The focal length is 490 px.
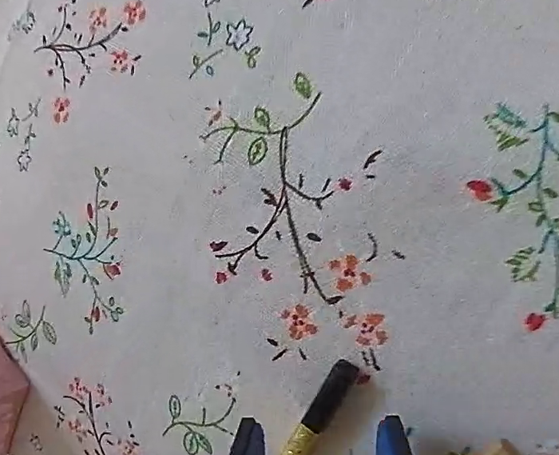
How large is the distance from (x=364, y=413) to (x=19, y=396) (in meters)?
0.155

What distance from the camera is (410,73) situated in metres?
0.115

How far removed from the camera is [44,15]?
175 millimetres

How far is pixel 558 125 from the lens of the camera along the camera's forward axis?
0.328 feet

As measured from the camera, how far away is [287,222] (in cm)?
13.2

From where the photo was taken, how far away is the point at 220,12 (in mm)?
138

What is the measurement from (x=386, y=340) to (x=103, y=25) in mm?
142

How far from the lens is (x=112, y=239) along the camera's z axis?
16.0 centimetres

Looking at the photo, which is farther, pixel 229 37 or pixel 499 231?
pixel 229 37

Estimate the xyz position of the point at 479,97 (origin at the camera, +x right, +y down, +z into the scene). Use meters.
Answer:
(0.046, -0.033, 0.108)

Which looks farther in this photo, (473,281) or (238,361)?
(238,361)

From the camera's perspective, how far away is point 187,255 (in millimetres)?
147

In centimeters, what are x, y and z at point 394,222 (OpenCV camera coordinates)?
(2.8, -0.2, 11.9)

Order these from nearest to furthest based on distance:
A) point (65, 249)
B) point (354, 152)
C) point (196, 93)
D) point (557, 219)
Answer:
1. point (557, 219)
2. point (354, 152)
3. point (196, 93)
4. point (65, 249)

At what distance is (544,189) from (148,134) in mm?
114

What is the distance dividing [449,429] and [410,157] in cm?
7.1

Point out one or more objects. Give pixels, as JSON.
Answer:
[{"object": "gold band", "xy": [310, 437]}]

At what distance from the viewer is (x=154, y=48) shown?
149mm
